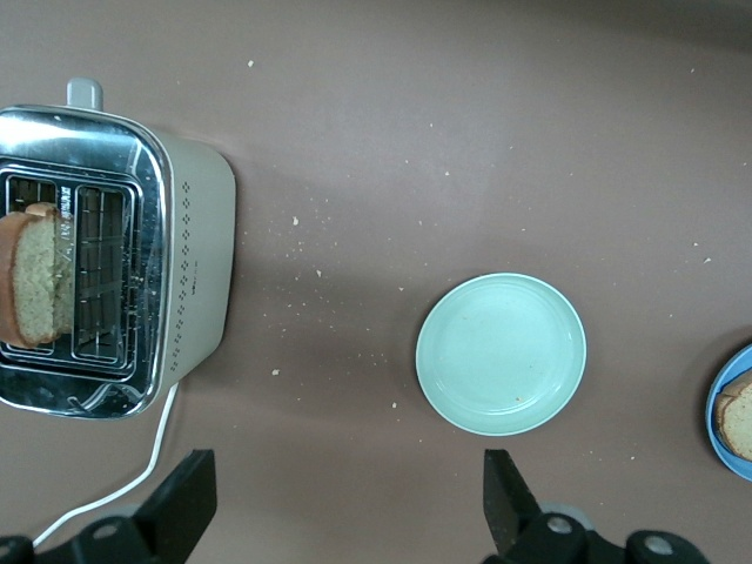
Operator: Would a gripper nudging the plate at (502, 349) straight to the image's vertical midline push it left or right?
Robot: left
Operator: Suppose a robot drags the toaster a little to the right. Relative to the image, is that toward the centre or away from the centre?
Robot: toward the centre
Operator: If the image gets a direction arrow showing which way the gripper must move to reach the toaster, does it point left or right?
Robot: left
